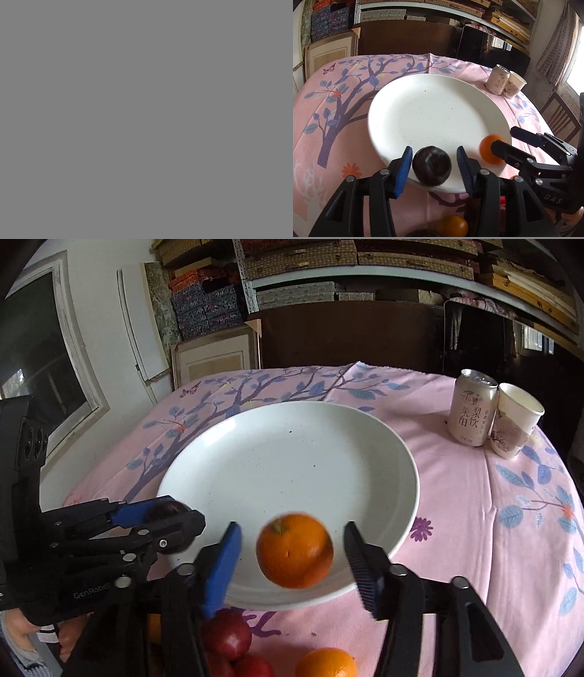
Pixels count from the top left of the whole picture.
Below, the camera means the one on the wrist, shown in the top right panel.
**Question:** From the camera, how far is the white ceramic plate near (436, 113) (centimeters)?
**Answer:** 23.2 cm

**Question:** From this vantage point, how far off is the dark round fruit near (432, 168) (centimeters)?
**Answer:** 9.4 cm

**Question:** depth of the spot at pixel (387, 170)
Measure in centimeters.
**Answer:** 7.5 cm

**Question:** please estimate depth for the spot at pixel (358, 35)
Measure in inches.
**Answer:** 24.3 in

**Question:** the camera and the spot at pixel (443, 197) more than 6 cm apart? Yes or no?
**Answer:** yes

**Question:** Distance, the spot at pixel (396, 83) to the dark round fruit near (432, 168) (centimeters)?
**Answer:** 18.8 cm

